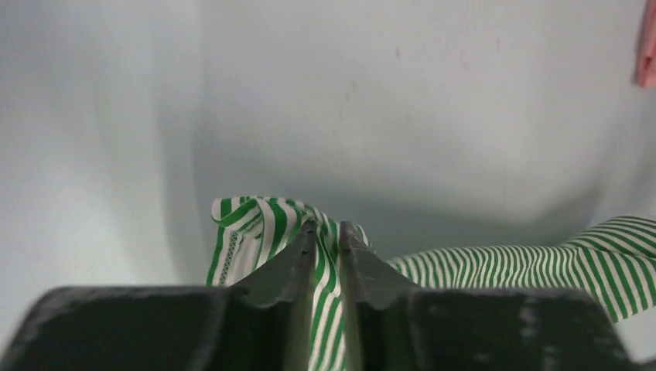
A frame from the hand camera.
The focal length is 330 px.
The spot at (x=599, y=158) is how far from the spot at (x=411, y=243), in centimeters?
26 centimeters
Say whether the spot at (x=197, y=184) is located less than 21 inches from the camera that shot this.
yes
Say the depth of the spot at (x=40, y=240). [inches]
9 inches
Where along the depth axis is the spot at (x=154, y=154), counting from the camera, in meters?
0.24 meters
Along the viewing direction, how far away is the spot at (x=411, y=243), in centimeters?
33 centimeters
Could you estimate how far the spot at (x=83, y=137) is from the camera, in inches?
9 inches
